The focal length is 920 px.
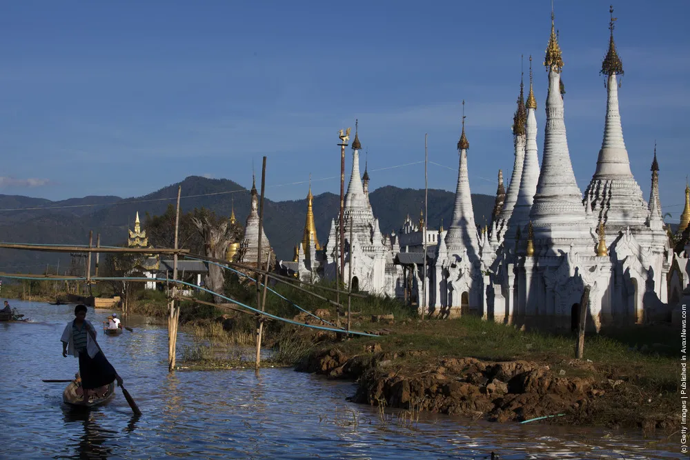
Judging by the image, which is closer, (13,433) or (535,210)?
(13,433)

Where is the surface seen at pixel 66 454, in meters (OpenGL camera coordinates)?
(-4.15, -3.35, -13.67)

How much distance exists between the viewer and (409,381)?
18.0 m

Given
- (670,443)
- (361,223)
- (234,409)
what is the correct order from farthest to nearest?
(361,223)
(234,409)
(670,443)

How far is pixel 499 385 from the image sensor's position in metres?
17.3

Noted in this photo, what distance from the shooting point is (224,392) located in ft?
64.7

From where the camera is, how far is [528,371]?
674 inches

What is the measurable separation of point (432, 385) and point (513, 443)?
3458mm

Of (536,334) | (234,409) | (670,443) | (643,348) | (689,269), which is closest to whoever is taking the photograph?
(670,443)

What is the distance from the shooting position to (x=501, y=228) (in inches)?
1953

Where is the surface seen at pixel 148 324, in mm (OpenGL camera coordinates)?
(-9461, -4556, -44188)

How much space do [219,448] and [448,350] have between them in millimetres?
9177

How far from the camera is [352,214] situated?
52.8 metres

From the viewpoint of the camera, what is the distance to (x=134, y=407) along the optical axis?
54.2 ft

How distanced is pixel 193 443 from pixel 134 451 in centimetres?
97

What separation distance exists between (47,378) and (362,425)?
31.8ft

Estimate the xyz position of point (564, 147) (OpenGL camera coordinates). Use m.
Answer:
(8.82, 3.32, -36.78)

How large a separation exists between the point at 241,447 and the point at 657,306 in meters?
23.1

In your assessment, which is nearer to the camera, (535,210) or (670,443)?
(670,443)

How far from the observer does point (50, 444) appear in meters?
14.3

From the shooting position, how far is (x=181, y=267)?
6378cm

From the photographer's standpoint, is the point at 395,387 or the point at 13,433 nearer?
the point at 13,433

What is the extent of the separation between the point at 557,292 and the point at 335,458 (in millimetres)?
21727
